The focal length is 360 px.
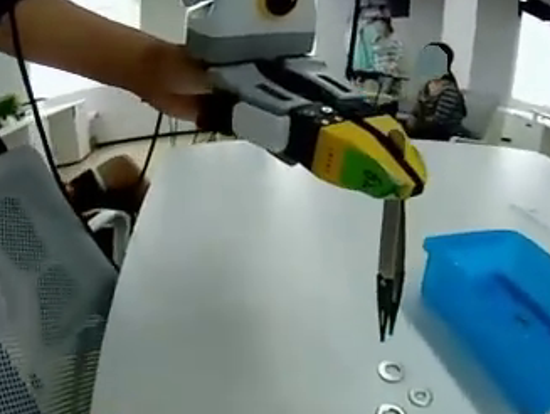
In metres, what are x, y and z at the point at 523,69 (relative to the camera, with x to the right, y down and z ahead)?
(3.435, -2.213, 3.989)

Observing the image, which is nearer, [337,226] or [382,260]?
[382,260]

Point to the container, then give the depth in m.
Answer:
(540, 315), 0.241 m

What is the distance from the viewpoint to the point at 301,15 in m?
0.202

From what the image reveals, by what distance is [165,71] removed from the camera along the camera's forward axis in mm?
230

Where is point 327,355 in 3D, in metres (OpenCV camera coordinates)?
(0.034, 0.101, 0.226)

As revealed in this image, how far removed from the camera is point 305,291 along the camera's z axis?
0.295 meters

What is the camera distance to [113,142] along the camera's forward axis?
4.337 m

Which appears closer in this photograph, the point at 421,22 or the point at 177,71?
the point at 177,71

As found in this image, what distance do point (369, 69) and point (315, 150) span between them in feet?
6.505

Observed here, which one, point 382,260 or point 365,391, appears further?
point 365,391

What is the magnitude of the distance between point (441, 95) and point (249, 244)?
2.138 metres

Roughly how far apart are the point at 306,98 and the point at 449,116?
217.0 cm

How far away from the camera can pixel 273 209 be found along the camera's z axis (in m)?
0.457

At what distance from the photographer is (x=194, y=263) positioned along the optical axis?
0.341m

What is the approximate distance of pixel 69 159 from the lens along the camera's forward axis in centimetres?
375.1

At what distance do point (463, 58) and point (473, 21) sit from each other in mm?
508

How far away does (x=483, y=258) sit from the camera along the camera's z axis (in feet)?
0.964
